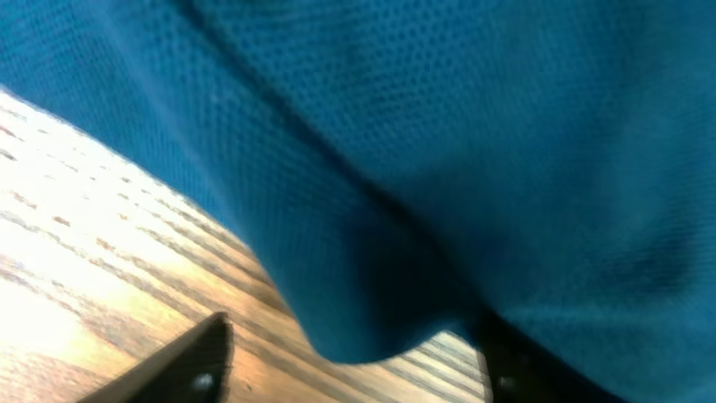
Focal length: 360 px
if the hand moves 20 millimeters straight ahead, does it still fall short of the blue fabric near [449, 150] nope
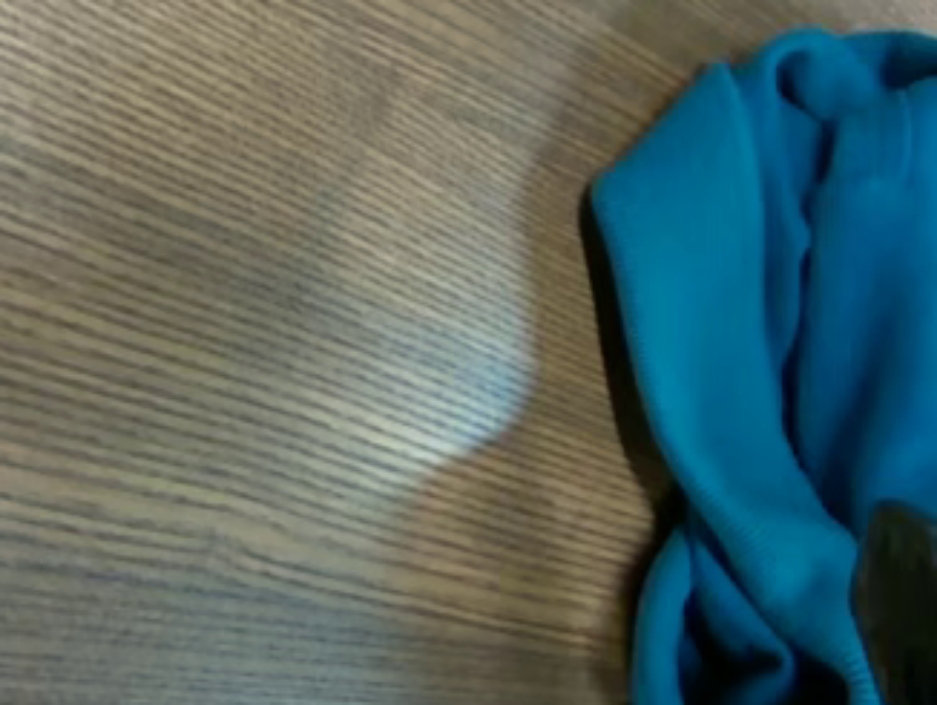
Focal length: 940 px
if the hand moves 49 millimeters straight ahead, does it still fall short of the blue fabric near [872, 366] yep
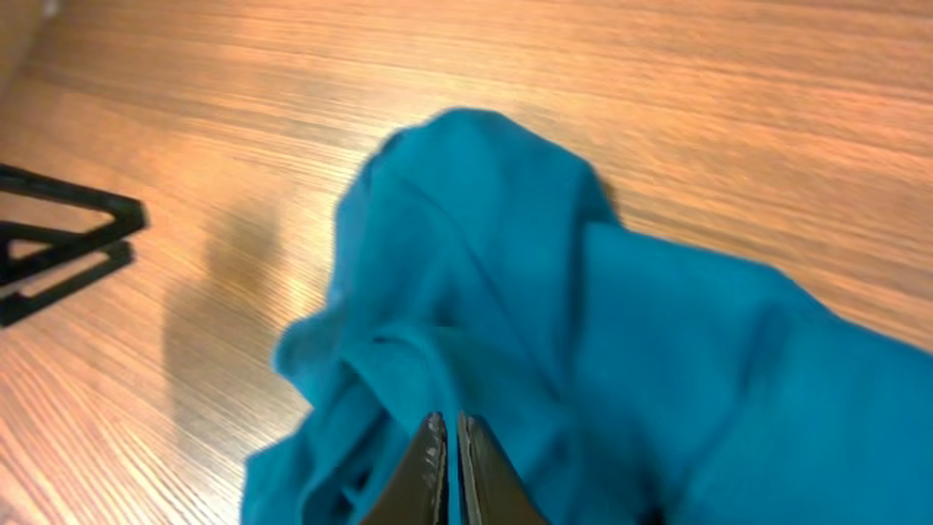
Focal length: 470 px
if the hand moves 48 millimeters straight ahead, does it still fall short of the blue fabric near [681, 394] yep
